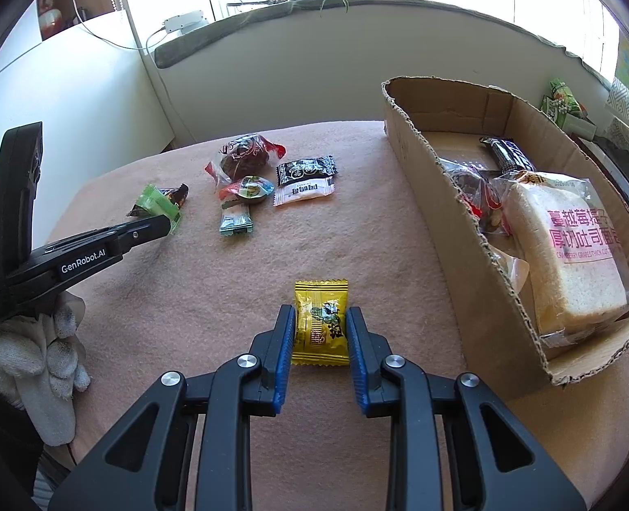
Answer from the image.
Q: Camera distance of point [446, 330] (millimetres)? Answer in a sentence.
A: From the viewpoint of this photo, point [446, 330] is 119 mm away.
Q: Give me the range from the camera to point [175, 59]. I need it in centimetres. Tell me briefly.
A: From the lens, point [175, 59] is about 46 cm away.
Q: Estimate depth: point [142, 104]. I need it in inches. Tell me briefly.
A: The distance from the camera to point [142, 104] is 20 in.
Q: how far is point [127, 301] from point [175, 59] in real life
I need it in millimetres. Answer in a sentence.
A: The direct distance between point [175, 59] and point [127, 301] works out to 690 mm.
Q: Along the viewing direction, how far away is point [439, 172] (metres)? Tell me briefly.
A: Along the camera's viewing axis, point [439, 172] is 0.10 m out.
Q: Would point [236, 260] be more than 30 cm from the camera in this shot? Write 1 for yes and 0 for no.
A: 0
